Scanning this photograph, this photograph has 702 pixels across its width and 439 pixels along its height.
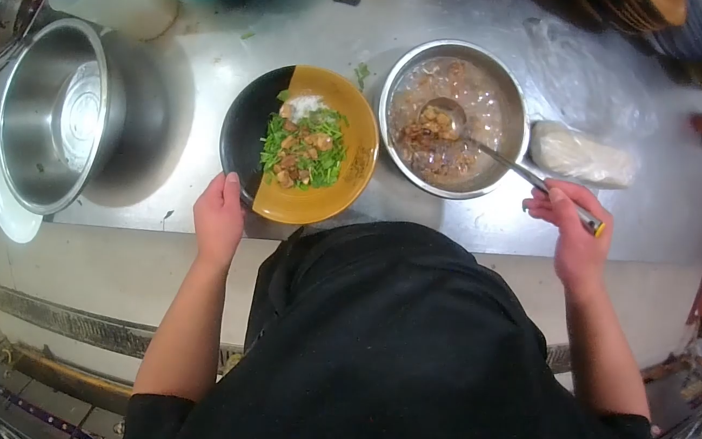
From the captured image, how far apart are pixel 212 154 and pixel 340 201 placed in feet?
0.76

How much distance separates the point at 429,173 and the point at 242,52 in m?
0.36

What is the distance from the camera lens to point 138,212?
0.52m

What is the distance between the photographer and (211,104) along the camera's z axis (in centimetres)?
48.8

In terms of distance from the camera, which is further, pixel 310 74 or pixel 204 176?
pixel 204 176

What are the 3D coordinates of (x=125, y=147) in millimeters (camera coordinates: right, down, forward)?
(-410, -137, 494)

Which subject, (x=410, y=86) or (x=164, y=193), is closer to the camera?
(x=410, y=86)

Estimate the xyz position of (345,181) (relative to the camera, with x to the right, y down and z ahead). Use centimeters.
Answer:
(-0.8, -5.5, 47.7)

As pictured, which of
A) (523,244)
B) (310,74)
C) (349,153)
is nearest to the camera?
(310,74)

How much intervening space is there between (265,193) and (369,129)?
17.2 centimetres

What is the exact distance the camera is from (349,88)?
1.446 feet

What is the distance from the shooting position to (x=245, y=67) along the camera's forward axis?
1.599 feet

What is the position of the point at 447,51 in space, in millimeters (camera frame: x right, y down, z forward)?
(146, -257, 446)

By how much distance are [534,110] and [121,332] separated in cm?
200.1

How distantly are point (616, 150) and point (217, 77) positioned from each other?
2.412 ft

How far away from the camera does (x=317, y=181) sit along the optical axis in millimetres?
496

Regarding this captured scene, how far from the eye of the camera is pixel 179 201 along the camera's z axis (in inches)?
20.54

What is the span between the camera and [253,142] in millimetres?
477

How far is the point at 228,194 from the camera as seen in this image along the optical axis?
0.43 m

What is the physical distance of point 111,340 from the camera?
141.6 cm

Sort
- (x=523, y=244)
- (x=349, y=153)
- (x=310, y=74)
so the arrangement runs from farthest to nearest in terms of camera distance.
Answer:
(x=523, y=244), (x=349, y=153), (x=310, y=74)

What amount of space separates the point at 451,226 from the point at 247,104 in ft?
1.27
